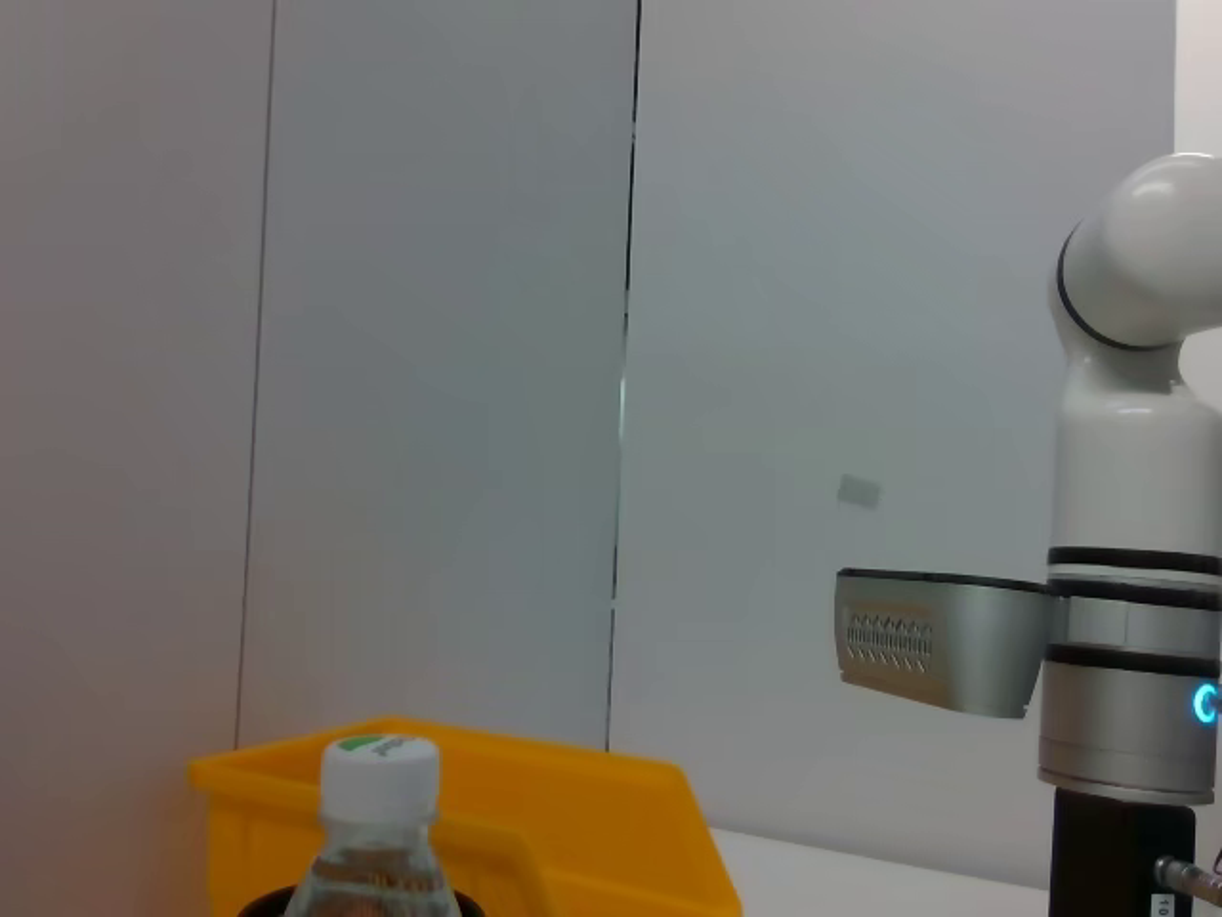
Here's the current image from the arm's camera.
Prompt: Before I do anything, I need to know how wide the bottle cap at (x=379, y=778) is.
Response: 30 mm.

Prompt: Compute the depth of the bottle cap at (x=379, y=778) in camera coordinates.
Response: 304 mm.

